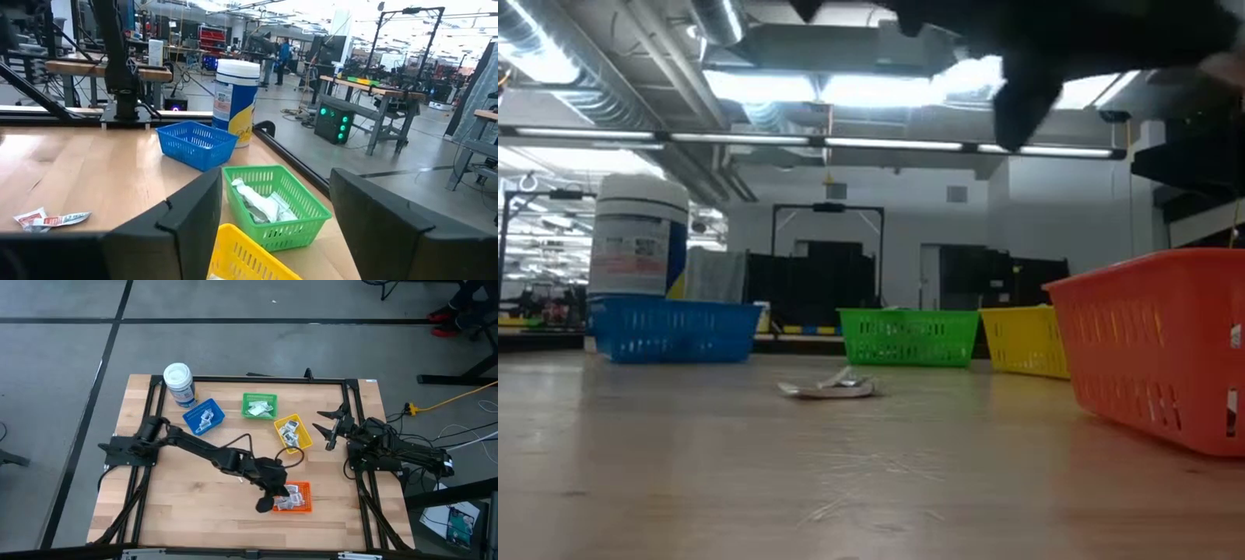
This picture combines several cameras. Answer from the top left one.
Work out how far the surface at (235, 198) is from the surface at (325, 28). 4.44 m
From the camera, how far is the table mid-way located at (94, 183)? 0.43 m
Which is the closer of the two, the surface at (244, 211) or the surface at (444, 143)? the surface at (244, 211)
